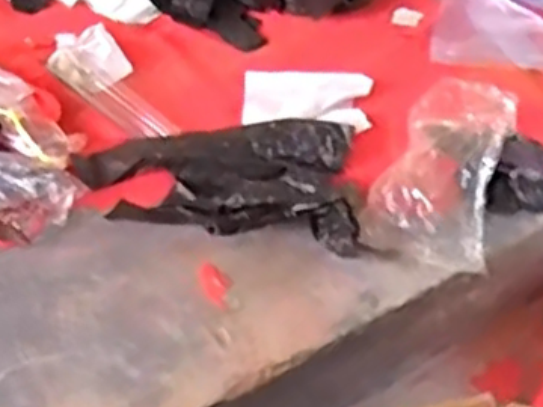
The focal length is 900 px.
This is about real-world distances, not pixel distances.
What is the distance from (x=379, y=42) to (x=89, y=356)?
1.927ft

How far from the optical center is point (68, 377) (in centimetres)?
75.6

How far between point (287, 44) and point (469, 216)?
328mm

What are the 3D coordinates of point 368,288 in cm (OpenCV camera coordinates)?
(9.0, 8.0, 88.5)

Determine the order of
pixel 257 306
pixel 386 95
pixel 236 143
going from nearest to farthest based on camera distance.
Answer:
pixel 257 306 → pixel 236 143 → pixel 386 95

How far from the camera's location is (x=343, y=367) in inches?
35.60

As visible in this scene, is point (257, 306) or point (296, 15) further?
point (296, 15)

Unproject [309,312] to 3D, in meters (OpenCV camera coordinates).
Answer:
(0.034, 0.101, 0.856)

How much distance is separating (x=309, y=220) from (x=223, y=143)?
0.123 m

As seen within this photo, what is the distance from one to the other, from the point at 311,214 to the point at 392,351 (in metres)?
0.166

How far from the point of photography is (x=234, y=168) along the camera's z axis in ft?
3.081

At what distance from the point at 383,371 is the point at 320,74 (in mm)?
339

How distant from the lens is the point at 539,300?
1112mm

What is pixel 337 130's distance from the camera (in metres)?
1.001

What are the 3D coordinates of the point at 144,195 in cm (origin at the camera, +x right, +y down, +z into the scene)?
(-13.1, -0.8, 91.9)

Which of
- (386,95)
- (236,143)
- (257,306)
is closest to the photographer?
(257,306)

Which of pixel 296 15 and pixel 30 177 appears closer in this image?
pixel 30 177

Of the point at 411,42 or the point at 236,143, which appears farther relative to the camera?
the point at 411,42

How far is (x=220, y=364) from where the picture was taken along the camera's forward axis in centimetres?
79.9

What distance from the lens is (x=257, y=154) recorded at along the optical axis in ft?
3.127

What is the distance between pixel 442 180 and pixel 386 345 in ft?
0.615

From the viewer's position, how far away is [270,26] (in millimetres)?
1157

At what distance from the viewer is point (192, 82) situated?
1.050m
